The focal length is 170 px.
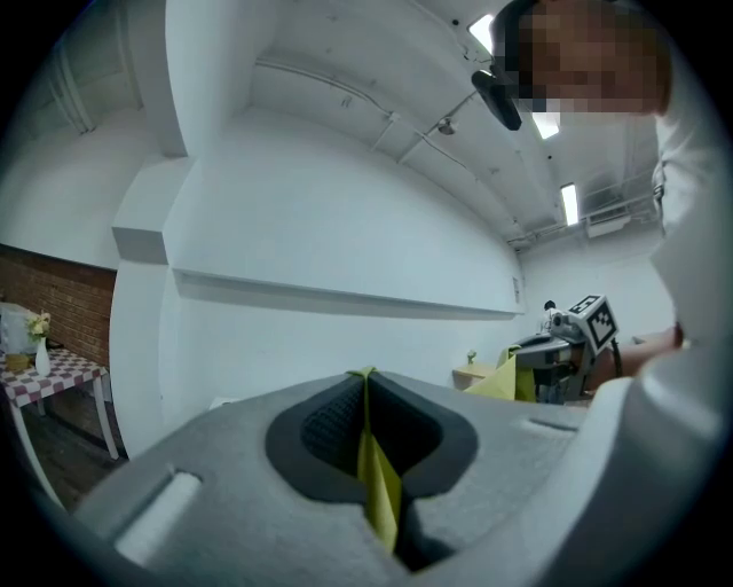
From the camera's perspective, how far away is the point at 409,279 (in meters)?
1.491

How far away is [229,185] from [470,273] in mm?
2621

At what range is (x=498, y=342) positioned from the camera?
8.536ft

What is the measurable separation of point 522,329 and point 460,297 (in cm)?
346.2

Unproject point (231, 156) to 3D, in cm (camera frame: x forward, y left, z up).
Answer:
(87.7, 98.3, 98.0)

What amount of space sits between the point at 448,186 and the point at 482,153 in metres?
0.644

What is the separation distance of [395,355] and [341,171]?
1697 millimetres

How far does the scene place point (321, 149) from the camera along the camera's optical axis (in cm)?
125.3

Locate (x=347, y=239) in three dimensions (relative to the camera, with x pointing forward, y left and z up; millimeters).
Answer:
(1250, 141, 383)

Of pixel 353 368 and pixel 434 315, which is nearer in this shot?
pixel 353 368

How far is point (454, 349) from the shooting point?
1.906 meters

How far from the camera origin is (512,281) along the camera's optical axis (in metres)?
3.053

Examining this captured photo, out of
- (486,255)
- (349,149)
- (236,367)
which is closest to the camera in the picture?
(236,367)

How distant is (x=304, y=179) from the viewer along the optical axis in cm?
114.2

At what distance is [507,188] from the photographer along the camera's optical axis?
2.054 m

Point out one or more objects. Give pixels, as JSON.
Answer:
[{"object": "tablecloth", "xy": [375, 483]}]

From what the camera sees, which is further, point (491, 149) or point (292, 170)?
point (491, 149)

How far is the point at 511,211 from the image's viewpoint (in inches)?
97.93
